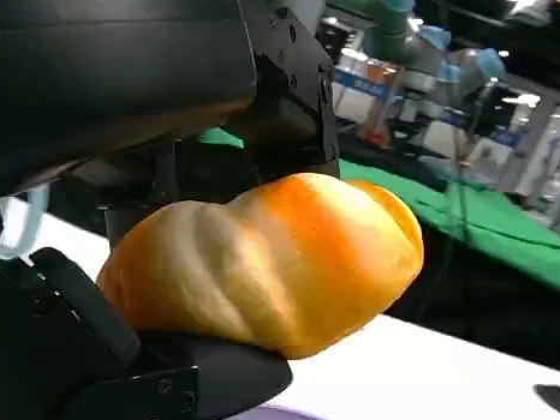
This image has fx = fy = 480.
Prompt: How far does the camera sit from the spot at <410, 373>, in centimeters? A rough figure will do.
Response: The spot at <410, 373> sits about 40 centimeters away.

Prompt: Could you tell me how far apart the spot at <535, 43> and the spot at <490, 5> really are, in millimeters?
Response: Estimated: 758 millimeters.

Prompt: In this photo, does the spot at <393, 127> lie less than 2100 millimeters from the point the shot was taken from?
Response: Yes.

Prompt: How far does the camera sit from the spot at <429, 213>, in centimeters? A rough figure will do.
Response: 74 centimeters or so.

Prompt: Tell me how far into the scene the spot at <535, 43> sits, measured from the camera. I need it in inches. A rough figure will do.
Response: Around 220 inches.

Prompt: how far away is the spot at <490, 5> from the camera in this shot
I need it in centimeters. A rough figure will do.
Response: Somewhere near 532 centimeters.

